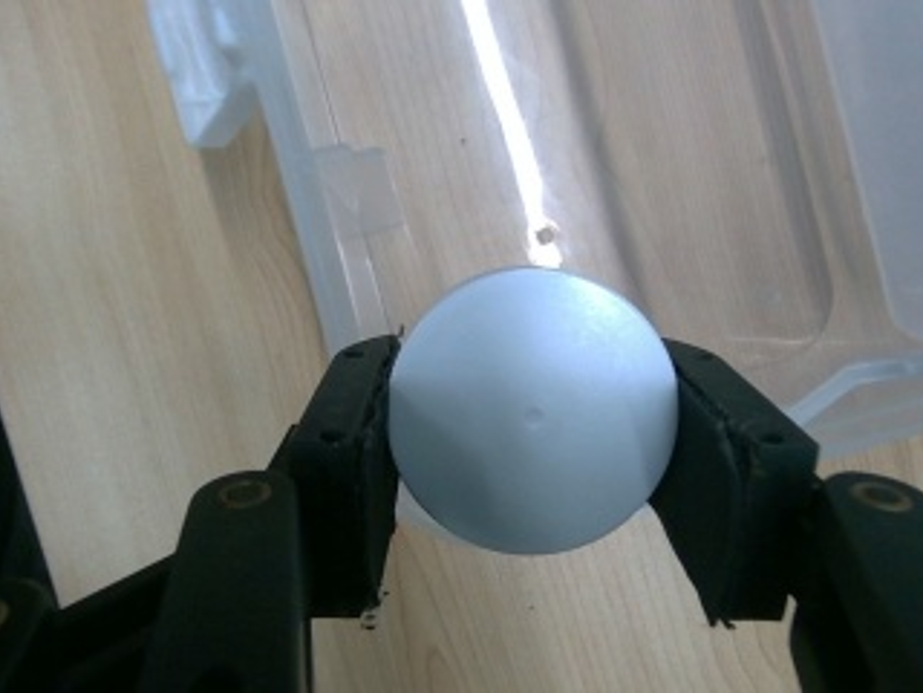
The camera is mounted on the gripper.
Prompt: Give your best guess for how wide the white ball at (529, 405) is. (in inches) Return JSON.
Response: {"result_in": 1.6}

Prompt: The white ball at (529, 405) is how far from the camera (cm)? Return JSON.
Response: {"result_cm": 8.5}

